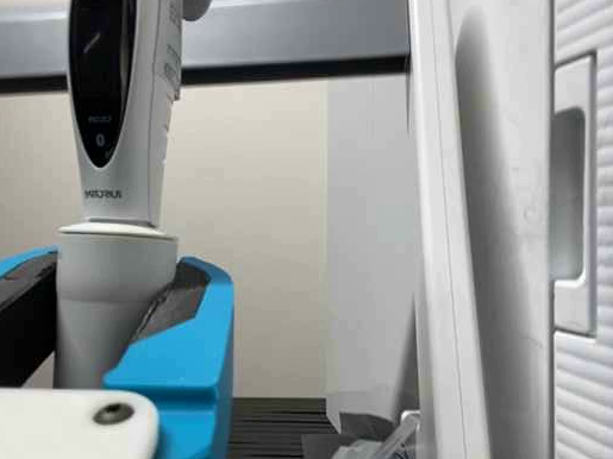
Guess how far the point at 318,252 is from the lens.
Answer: About 85.1 cm.
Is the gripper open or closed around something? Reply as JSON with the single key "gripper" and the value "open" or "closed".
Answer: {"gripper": "closed"}
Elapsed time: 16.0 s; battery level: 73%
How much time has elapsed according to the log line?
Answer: The elapsed time is 16.0 s.
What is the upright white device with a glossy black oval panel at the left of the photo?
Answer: An electronic pipette
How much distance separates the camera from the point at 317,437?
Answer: About 37.0 cm.
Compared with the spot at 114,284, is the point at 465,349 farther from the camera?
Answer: Yes.
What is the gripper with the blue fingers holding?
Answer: A grey cylindrical holder with a pipette
